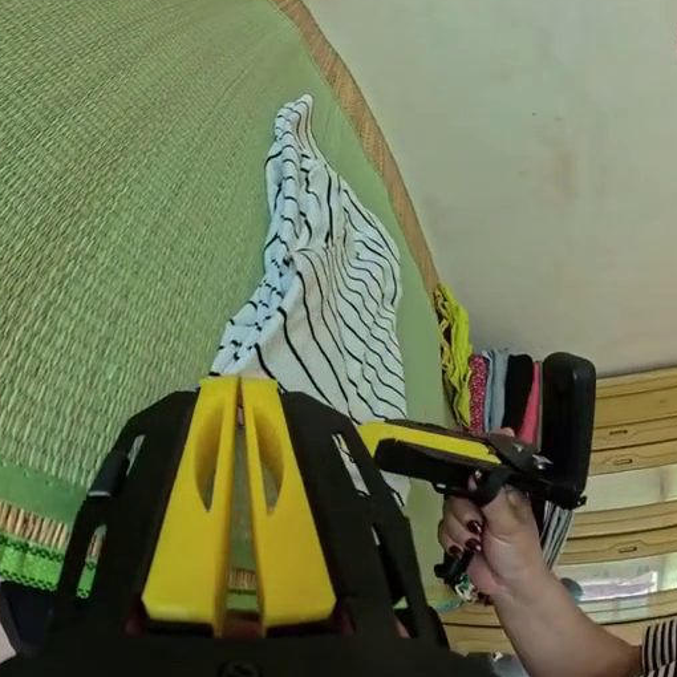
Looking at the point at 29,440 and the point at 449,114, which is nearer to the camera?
the point at 29,440

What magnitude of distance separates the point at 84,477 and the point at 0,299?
0.101 metres

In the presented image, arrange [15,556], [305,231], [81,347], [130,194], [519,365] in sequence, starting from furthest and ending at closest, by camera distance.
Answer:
[519,365] > [305,231] > [130,194] > [81,347] > [15,556]

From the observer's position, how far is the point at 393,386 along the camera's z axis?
57.6 centimetres

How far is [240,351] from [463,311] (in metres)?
1.470

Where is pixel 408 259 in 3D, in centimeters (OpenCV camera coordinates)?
(20.7, -22.9, 110.4)

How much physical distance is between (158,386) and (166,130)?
23.5cm

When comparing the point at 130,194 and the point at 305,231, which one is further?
the point at 305,231

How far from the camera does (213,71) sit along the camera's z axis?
38.7 cm

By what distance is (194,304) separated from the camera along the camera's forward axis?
10.46 inches

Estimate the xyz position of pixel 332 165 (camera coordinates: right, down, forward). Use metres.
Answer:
(0.002, -0.315, 0.662)

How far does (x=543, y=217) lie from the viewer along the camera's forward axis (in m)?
1.417

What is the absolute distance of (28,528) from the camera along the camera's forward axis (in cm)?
11.7

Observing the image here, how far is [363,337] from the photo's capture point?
0.515m

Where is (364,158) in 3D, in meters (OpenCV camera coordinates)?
(0.082, -0.447, 0.907)

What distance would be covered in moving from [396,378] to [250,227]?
0.332m

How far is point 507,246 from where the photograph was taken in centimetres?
155.7

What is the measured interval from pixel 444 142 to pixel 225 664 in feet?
4.859

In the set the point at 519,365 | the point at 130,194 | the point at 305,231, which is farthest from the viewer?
the point at 519,365

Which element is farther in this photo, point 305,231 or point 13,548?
point 305,231

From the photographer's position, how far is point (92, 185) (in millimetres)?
202

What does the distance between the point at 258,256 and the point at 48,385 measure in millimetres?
263

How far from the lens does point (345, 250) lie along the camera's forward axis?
0.544m
